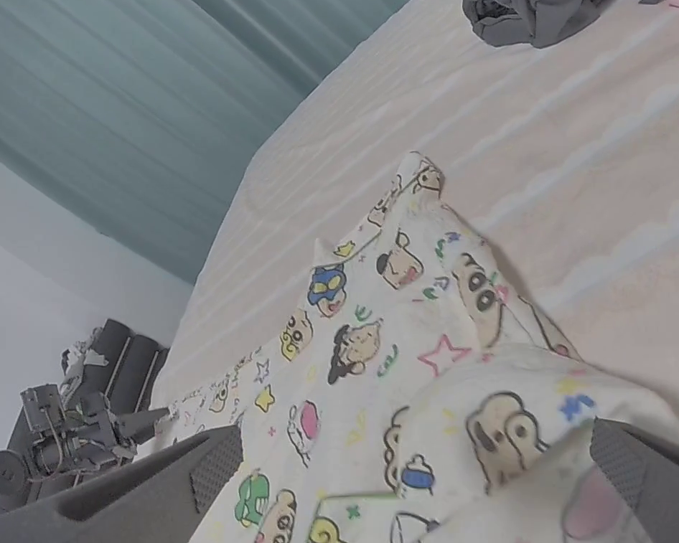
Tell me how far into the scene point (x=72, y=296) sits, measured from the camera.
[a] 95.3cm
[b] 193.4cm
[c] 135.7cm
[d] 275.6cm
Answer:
b
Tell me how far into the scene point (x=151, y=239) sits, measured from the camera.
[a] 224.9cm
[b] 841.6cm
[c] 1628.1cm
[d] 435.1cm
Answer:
a
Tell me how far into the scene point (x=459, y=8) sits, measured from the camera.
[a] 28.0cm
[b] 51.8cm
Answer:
b
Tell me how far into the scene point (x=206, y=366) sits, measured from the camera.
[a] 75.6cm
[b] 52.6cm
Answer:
b
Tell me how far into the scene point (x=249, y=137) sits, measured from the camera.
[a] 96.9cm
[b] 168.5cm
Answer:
b
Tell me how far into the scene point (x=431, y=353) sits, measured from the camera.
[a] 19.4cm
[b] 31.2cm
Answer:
a
